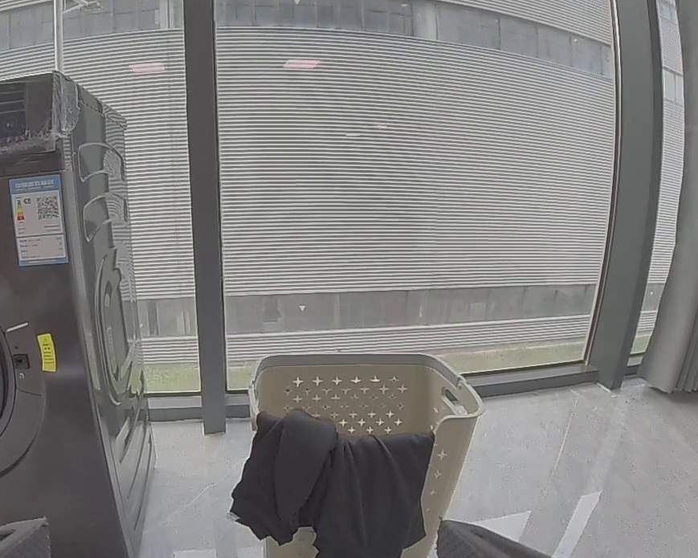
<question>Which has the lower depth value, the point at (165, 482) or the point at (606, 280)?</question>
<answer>the point at (165, 482)</answer>
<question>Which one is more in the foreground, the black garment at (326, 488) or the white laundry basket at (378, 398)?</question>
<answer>the black garment</answer>
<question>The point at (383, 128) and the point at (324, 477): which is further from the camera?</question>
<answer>the point at (383, 128)</answer>
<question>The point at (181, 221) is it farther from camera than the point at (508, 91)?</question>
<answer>no</answer>
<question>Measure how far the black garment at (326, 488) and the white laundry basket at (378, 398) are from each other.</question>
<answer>0.326 m</answer>
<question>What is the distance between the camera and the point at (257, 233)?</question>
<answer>1.151 m</answer>
